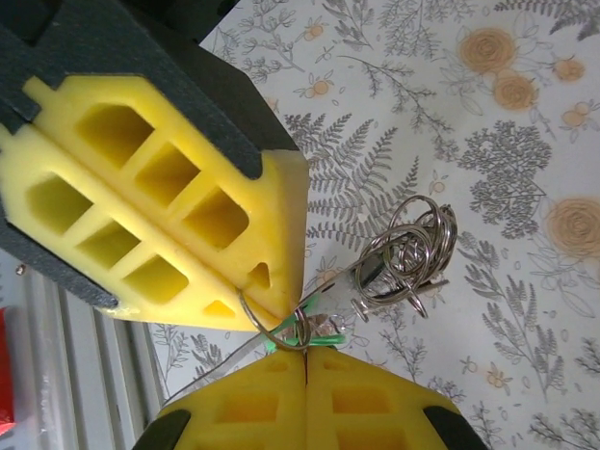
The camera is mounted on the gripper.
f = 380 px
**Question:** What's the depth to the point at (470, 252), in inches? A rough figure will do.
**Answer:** 10 inches

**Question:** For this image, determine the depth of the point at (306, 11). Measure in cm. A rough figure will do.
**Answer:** 33 centimeters

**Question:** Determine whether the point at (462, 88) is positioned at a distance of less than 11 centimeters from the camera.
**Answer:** No

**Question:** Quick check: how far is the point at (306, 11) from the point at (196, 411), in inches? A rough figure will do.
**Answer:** 14 inches

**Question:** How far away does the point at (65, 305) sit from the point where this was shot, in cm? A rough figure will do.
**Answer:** 31 centimeters

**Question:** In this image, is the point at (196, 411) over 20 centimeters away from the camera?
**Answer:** No

